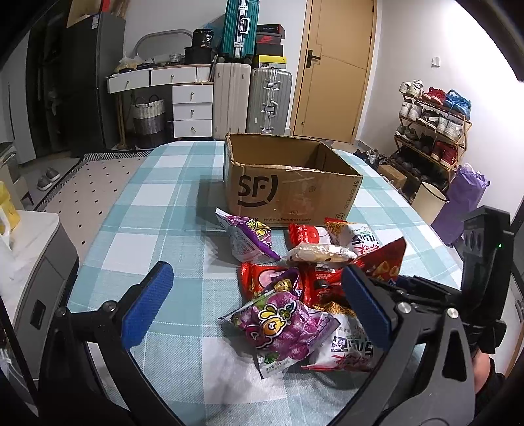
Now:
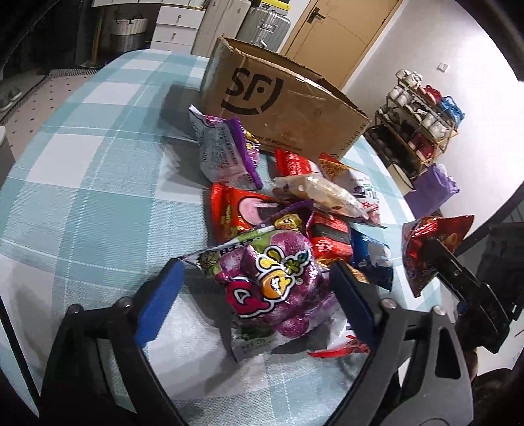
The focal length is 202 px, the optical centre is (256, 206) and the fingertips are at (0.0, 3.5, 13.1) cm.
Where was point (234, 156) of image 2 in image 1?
[250, 245]
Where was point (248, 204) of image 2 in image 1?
[265, 276]
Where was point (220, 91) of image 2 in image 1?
[234, 194]
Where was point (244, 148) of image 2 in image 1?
[256, 239]
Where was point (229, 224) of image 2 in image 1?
[253, 291]
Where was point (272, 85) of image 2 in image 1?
[270, 181]
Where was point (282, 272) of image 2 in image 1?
[278, 318]
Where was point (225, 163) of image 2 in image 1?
[246, 250]
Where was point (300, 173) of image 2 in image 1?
[306, 241]
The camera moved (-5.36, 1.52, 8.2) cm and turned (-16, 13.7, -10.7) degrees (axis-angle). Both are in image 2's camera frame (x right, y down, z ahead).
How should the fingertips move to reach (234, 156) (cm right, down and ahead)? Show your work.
In image 1: (250, 245)
Lens distortion: small
Corrected for the turn = (250, 245) rotated by (16, -13.7, 10.7) degrees = (199, 182)
Disparity in x = 199 - 234 = -35 px
Pixels from centre = 199 - 256 = -57 px
Depth = (focal length * move right - pixels from centre * move ahead) / disparity = (202 * (-5.36) - (-57) * 8.2) / (-35) = (-1082.72 - (-467.4)) / (-35) = -615.32 / (-35) = 17.6 cm
Right of the camera ~ -2.0 cm
Down from the camera ~ -4.5 cm
From the fingertips = (right, down, depth) - fingertips = (-2.0, -4.5, 17.6) - (0.0, 3.5, 13.1) = (-2.0, -8.0, 4.5) cm
If I closed now, would that point be between the fingertips? no
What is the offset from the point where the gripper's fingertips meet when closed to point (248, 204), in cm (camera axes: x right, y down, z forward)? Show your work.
In image 1: (265, 276)
Lens distortion: small
Corrected for the turn = (265, 276) rotated by (16, -13.7, 10.7) degrees = (209, 214)
Disparity in x = 209 - 248 = -39 px
Pixels from centre = 209 - 256 = -47 px
Depth = (focal length * move right - pixels from centre * move ahead) / disparity = (202 * (-5.36) - (-47) * 8.2) / (-39) = (-1082.72 - (-385.4)) / (-39) = -697.32 / (-39) = 17.9 cm
Right of the camera = (x - centre x) * depth / focal length = (248 - 256) * 17.9 / 202 = -0.7 cm
Down from the camera = (y - centre y) * depth / focal length = (204 - 206) * 17.9 / 202 = -0.2 cm
From the fingertips = (right, down, depth) - fingertips = (-0.7, -0.2, 17.9) - (0.0, 3.5, 13.1) = (-0.7, -3.7, 4.8) cm
If I closed now, would that point be between the fingertips? no
